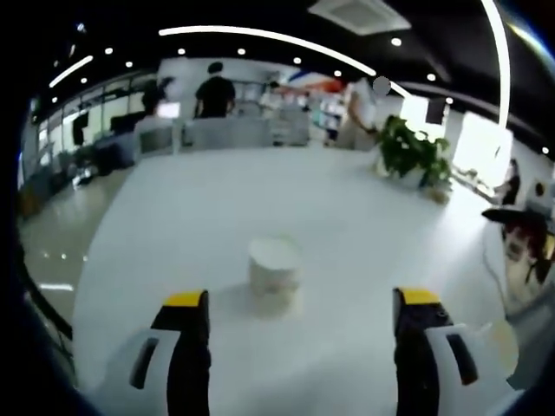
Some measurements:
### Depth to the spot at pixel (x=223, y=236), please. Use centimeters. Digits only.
31.3

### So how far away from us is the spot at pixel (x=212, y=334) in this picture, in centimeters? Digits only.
16.1

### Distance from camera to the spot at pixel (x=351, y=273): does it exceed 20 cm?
yep

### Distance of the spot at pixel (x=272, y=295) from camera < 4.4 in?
nope

